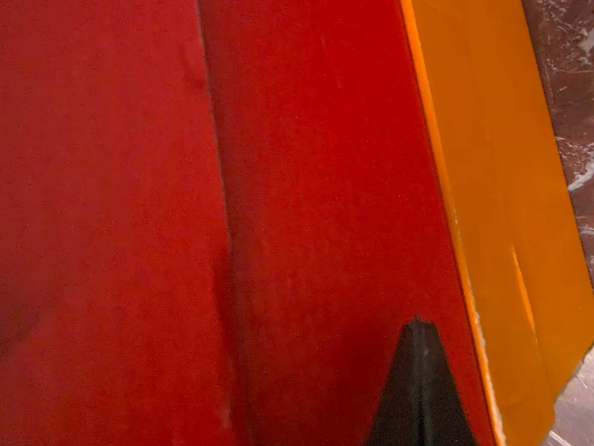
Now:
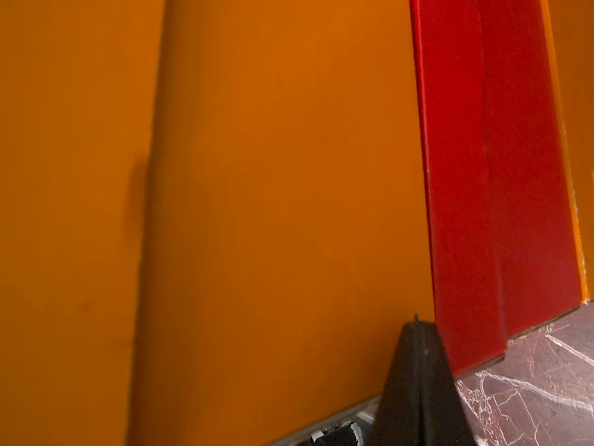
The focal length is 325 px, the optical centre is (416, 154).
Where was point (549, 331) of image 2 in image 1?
hidden
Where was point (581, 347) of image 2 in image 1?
hidden
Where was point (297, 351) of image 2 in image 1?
out of view
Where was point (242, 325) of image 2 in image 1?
out of view
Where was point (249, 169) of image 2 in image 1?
out of view
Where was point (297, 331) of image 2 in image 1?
out of view
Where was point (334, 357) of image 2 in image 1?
out of view
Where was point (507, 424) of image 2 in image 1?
out of view
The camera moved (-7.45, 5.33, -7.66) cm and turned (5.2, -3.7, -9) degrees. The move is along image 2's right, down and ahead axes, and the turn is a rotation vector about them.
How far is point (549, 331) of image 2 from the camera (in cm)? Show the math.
Match in image 1: hidden, so can't triangulate
Estimated depth ≈ 31.9 cm
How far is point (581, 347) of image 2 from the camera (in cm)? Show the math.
Match in image 1: hidden, so can't triangulate
Estimated depth ≈ 29.6 cm
